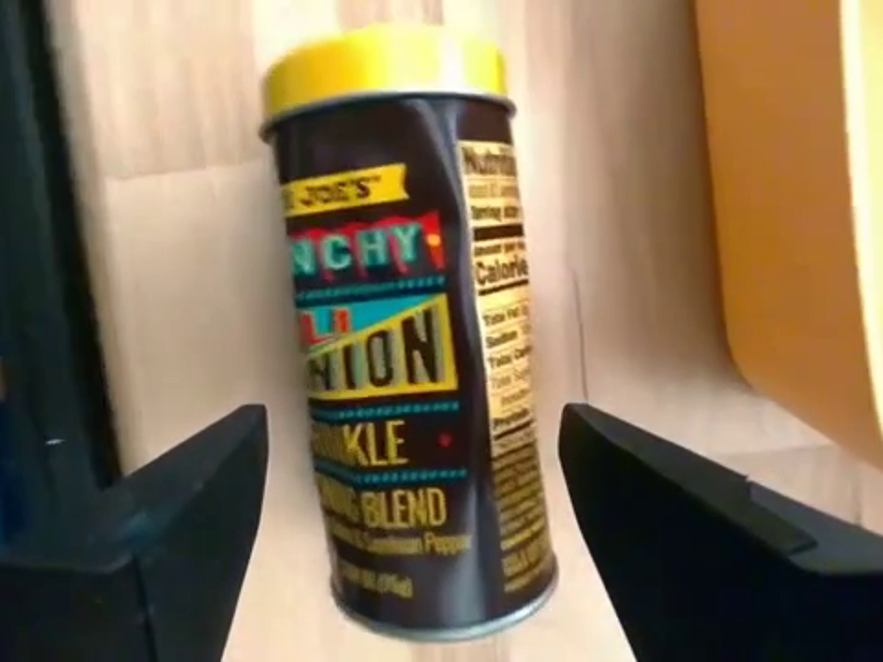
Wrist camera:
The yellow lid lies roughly 0.06 m from the fingertips.
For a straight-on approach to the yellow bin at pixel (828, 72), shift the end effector 0.06 m to the right and 0.06 m up.
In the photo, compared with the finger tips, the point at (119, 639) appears lower.
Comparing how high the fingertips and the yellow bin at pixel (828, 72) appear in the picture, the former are lower.
